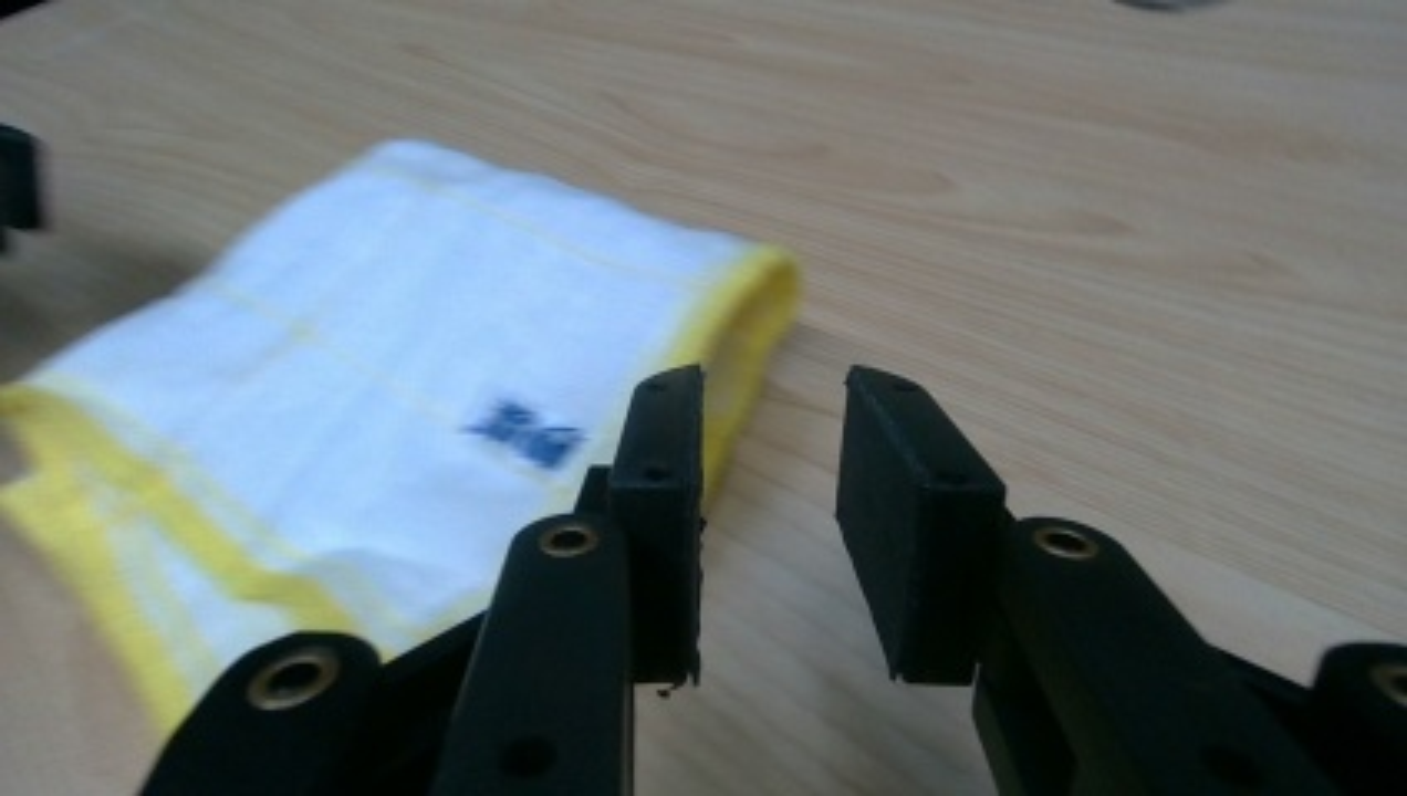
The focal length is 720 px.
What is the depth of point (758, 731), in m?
0.13
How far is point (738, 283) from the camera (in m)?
0.15
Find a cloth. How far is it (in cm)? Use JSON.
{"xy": [306, 439], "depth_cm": 13.9}
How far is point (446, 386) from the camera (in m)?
0.14
